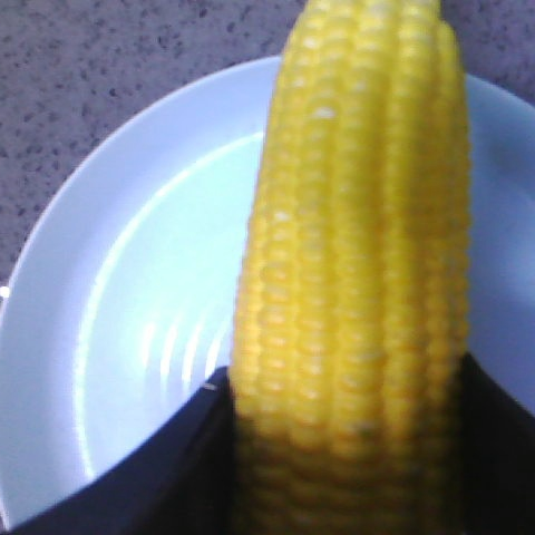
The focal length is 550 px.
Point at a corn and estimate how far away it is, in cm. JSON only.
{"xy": [352, 312], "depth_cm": 9.4}
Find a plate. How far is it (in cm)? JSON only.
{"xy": [114, 322], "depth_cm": 16.5}
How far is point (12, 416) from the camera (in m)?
0.152
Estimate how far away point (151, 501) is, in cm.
6.6
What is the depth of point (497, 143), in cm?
14.3
